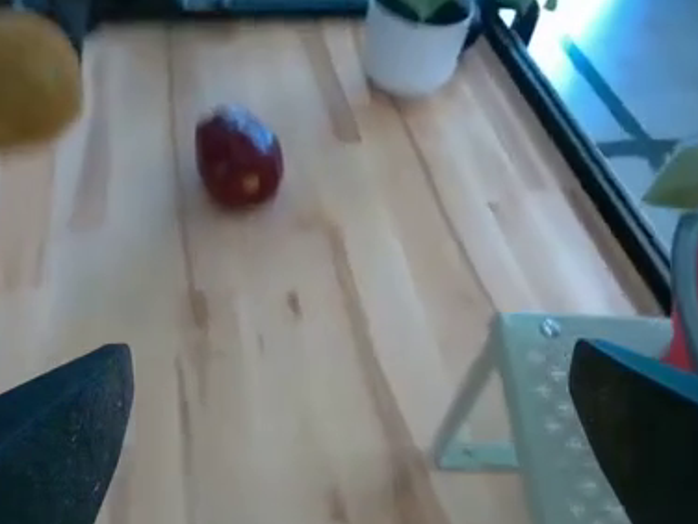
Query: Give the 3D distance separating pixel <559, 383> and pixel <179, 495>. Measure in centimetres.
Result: About 21 cm
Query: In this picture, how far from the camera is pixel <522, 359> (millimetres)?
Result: About 260 mm
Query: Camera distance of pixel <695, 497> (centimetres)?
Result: About 8 cm
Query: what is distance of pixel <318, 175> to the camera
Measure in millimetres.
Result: About 508 mm
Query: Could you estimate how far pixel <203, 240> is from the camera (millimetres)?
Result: About 447 mm
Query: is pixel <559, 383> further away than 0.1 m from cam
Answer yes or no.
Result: Yes
